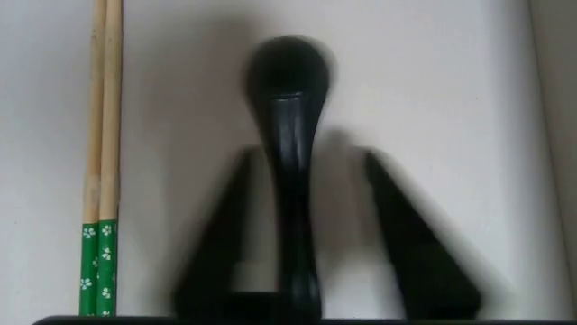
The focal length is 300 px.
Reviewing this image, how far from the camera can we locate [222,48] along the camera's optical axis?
0.480ft

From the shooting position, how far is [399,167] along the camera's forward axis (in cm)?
14.4

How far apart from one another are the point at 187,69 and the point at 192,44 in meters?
0.012

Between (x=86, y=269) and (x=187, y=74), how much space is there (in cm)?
10.2

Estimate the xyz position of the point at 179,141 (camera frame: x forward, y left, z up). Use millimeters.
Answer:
(145, 53, 11)

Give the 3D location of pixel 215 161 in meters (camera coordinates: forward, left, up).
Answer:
(0.145, 0.036, 0.001)

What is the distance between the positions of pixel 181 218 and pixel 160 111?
2.12 inches

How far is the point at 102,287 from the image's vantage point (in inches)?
5.18

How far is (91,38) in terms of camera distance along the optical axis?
0.478 feet

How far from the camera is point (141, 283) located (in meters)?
0.139

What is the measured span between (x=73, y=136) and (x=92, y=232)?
4.8cm

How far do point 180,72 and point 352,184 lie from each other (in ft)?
0.332

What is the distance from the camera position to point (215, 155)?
145 mm

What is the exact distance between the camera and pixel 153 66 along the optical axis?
14.8cm

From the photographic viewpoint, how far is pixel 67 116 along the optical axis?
14.3cm

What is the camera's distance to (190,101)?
146 millimetres

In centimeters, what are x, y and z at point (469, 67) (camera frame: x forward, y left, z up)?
(14.3, -8.9, 4.7)

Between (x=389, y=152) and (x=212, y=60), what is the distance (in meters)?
0.099
